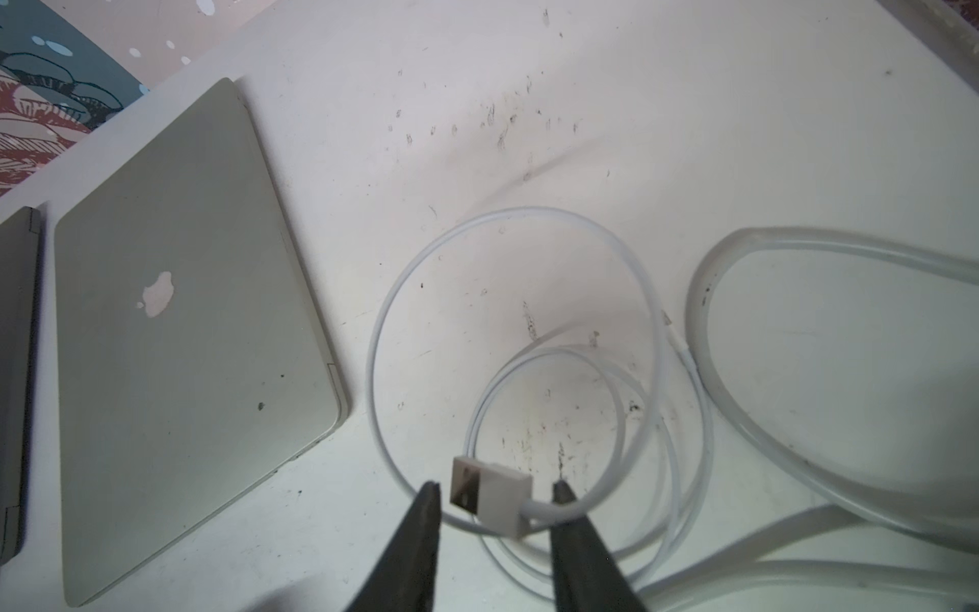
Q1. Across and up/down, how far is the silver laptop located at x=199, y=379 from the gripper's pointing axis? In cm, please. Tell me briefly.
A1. Move the gripper 18.9 centimetres left and 5.2 centimetres down.

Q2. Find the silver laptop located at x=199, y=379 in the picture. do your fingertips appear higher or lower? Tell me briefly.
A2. The fingertips are lower in the picture.

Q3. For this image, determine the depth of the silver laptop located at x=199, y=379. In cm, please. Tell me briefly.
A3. Roughly 22.1 centimetres from the viewpoint.

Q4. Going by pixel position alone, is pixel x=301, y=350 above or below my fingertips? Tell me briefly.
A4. Pixel x=301, y=350 appears above the fingertips in the frame.

